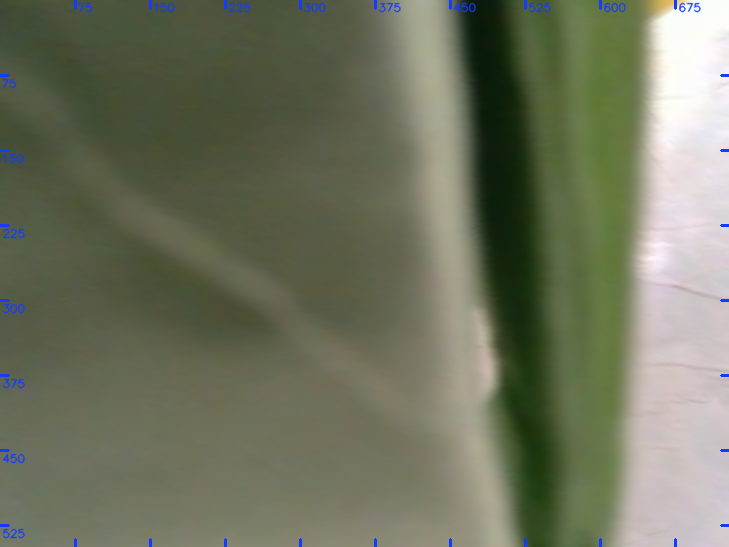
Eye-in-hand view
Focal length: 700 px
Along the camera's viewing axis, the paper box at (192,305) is 18 cm out.
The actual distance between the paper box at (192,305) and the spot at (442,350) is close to 6 cm.
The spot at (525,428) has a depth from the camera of 18 cm.
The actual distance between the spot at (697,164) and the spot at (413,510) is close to 14 cm.
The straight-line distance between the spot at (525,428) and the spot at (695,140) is 11 cm.
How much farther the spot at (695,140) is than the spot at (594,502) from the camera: 4 cm.
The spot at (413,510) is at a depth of 18 cm.
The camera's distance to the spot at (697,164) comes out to 21 cm.
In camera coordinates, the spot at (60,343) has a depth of 19 cm.
